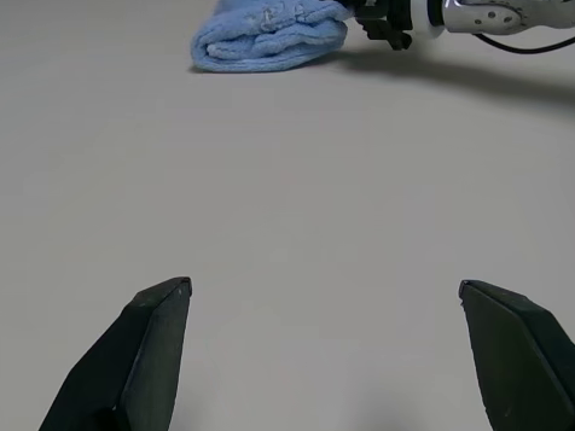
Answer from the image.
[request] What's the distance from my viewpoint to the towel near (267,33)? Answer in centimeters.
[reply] 45
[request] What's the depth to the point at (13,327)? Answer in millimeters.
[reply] 217
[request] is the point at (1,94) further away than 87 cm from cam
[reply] no
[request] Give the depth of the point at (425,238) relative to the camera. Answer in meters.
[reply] 0.25
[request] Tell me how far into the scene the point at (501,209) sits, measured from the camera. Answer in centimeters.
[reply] 27
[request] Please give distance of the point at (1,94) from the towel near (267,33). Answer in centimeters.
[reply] 25
